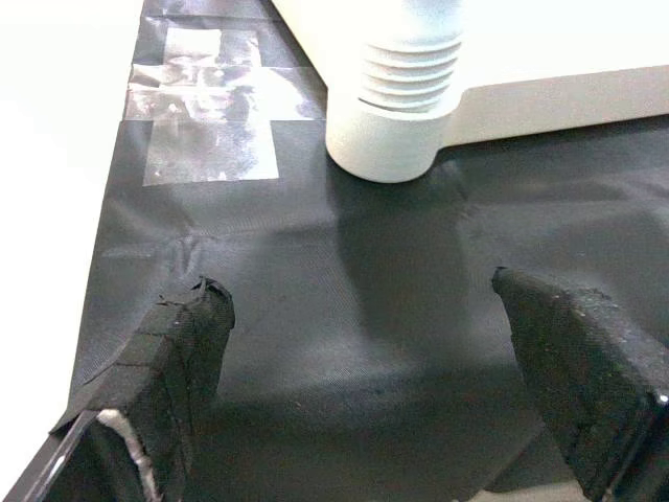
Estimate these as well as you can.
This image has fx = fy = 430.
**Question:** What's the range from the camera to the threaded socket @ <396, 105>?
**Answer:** 0.157 metres.

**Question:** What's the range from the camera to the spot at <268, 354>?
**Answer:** 0.131 metres.

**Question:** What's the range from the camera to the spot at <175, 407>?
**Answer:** 0.071 metres.

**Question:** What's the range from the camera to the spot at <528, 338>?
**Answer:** 0.089 metres.

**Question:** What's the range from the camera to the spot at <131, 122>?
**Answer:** 0.197 metres.

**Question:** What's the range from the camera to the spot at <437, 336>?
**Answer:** 0.143 metres.

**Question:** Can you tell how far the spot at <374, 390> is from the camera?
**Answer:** 0.131 metres.

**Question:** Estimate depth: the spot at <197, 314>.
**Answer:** 0.080 metres.

